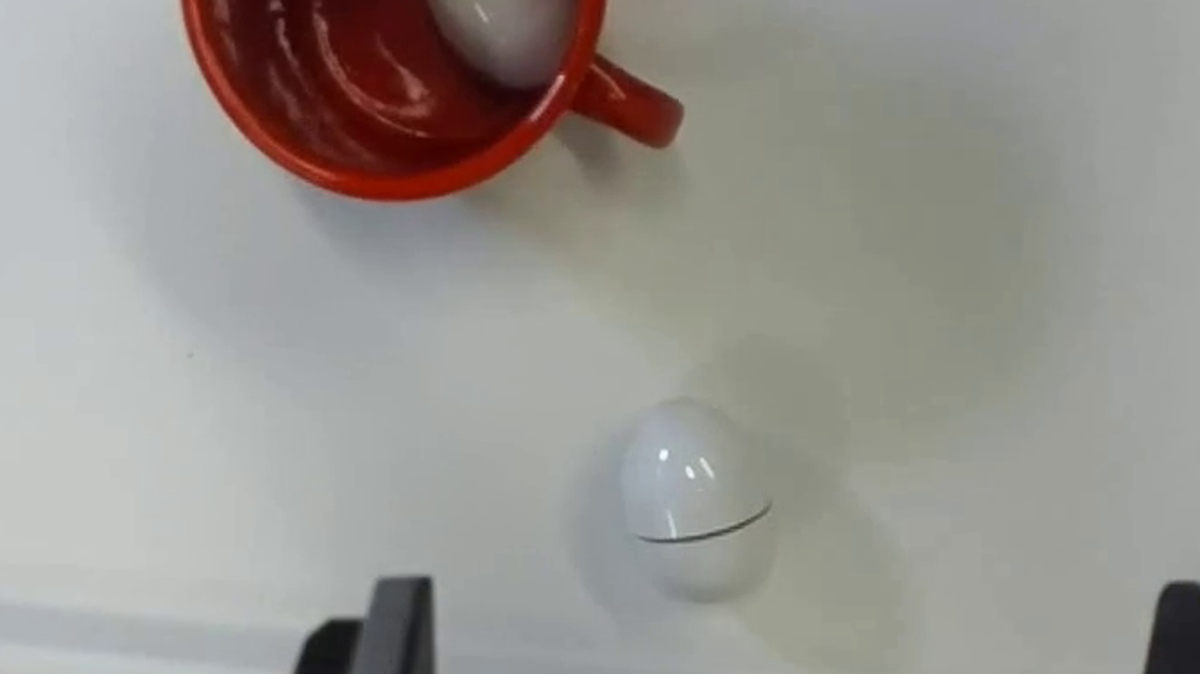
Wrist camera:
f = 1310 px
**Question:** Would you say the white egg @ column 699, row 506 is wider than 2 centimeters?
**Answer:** yes

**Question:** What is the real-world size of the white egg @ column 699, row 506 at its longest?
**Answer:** 5 centimeters

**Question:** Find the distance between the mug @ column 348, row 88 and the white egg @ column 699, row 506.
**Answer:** 14 centimeters

